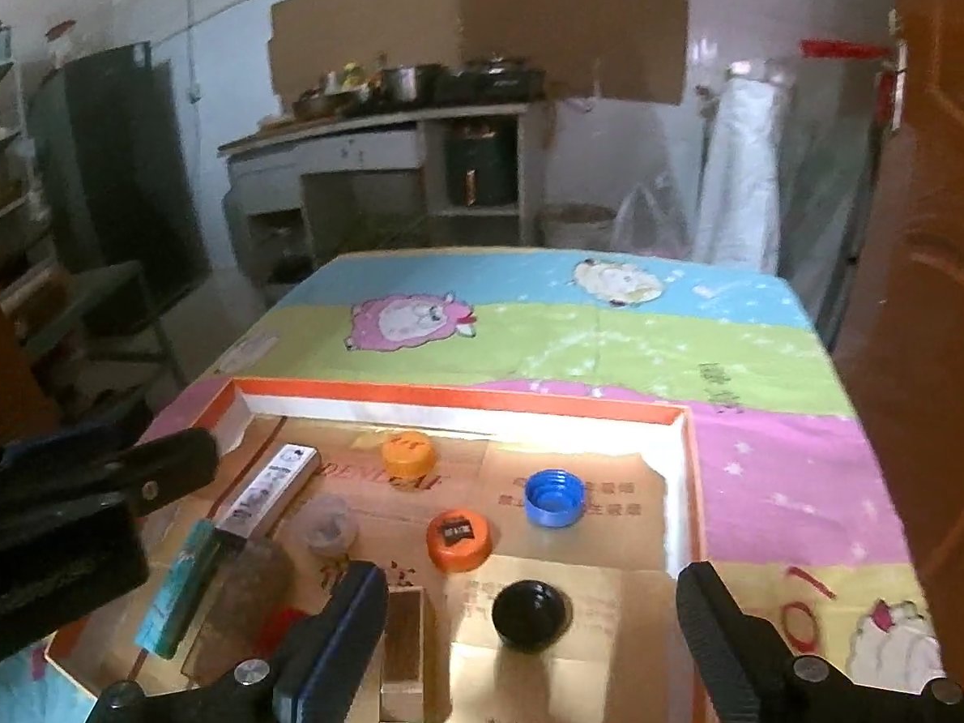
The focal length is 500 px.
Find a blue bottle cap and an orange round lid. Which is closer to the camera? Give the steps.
Blue bottle cap: at (556, 494), depth ≈ 25.0 cm
Orange round lid: at (457, 534), depth ≈ 22.1 cm
Depths: 22.1 < 25.0
Answer: orange round lid
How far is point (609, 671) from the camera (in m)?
0.186
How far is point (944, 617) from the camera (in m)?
0.428
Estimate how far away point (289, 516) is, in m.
0.244
